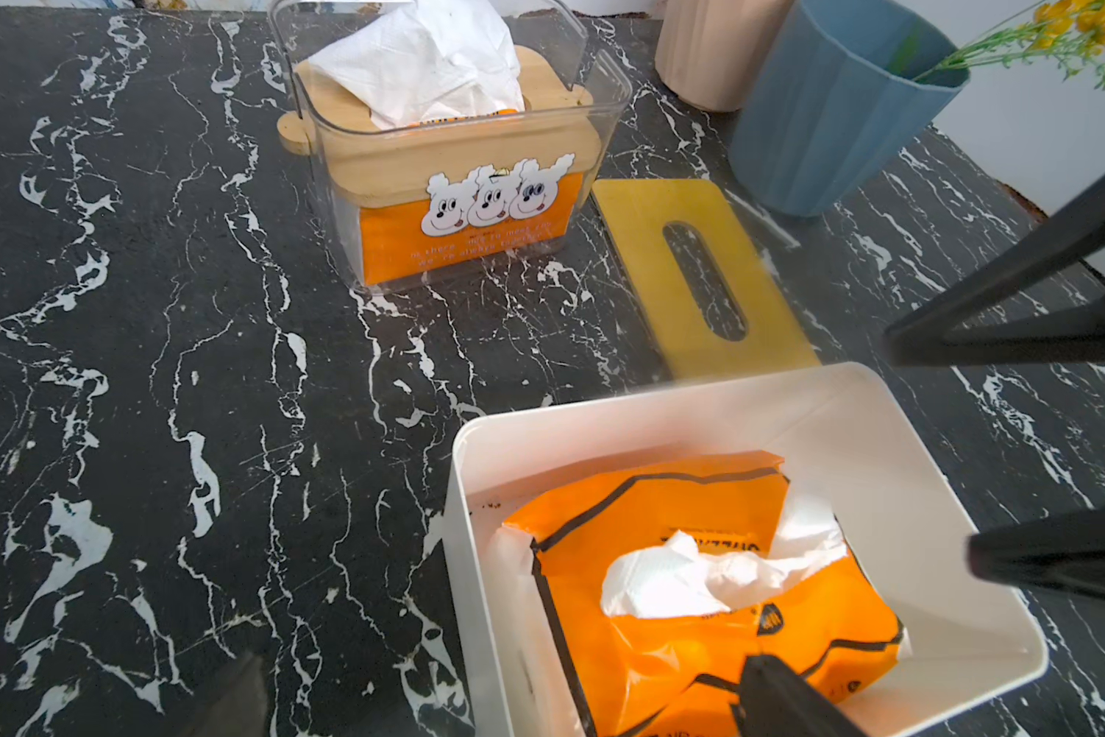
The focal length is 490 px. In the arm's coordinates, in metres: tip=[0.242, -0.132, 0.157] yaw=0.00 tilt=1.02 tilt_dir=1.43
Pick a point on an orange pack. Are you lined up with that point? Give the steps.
Orange pack: pixel (649, 671)
Spot straight below the gripper: (439, 701)
Offset right in the image ~ 0.064 m
Offset up in the image ~ 0.007 m
Image right, in the arm's axes = (cos(yaw), sin(yaw)) = (cos(0.00), sin(0.00)) = (1.000, 0.000)
Image up, in the arm's axes = (-sin(yaw), cos(yaw)) = (0.000, 1.000)
Move = offset right * image right + offset up * image up = 0.064 * (1.000, 0.000) + 0.007 * (0.000, 1.000) = (0.064, 0.007) m
Target = tip + move = (0.242, -0.132) + (0.064, 0.007) = (0.306, -0.125) m
Distance to move = sqrt(0.064**2 + 0.007**2) = 0.064 m
Lined up (within 0.02 m)? 0.064 >= 0.02, so no
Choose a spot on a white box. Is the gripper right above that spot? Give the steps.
White box: pixel (826, 417)
Spot straight below the gripper: (439, 701)
Offset right in the image ~ 0.187 m
Offset up in the image ~ 0.118 m
Image right, in the arm's axes = (cos(yaw), sin(yaw)) = (cos(0.00), sin(0.00)) = (1.000, 0.000)
Image up, in the arm's axes = (-sin(yaw), cos(yaw)) = (0.000, 1.000)
Move = offset right * image right + offset up * image up = 0.187 * (1.000, 0.000) + 0.118 * (0.000, 1.000) = (0.187, 0.118) m
Target = tip + move = (0.242, -0.132) + (0.187, 0.118) = (0.429, -0.014) m
Distance to move = sqrt(0.187**2 + 0.118**2) = 0.221 m
Lined up (within 0.02 m)? 0.221 >= 0.02, so no
